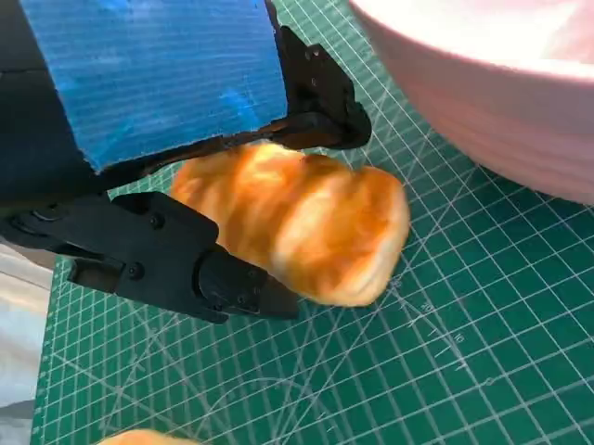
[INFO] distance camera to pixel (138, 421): 171mm
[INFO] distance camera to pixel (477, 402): 123mm
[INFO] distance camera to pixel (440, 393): 128mm
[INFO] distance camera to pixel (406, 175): 177mm
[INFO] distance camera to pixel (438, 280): 147mm
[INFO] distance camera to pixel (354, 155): 195mm
